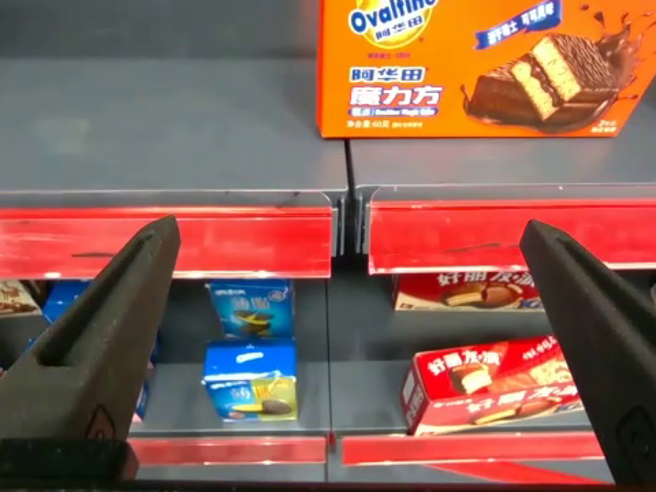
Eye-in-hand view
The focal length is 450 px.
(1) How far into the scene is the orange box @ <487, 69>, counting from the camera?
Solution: The estimated depth of the orange box @ <487, 69> from the camera is 23 cm.
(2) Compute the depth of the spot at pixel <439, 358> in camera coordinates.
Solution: The estimated depth of the spot at pixel <439, 358> from the camera is 48 cm.
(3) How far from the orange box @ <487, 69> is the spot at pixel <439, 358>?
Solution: The estimated distance from the orange box @ <487, 69> to the spot at pixel <439, 358> is 33 cm.
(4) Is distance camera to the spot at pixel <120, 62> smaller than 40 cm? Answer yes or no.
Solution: yes
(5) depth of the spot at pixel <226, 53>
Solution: In camera coordinates, the spot at pixel <226, 53> has a depth of 31 cm.
